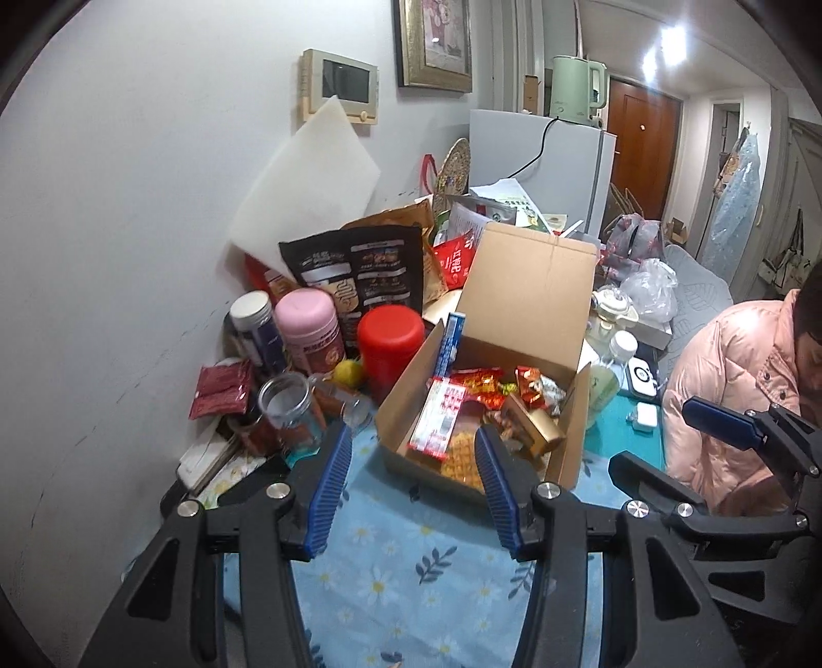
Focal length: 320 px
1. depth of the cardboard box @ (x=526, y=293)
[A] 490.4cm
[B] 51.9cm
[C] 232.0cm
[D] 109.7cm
[B] 51.9cm
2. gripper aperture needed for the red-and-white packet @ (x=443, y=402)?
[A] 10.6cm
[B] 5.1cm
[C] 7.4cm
[B] 5.1cm
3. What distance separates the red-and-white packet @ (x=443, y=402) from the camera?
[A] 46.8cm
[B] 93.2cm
[A] 46.8cm
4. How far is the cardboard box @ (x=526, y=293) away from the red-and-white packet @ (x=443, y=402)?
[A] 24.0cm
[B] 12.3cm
[A] 24.0cm
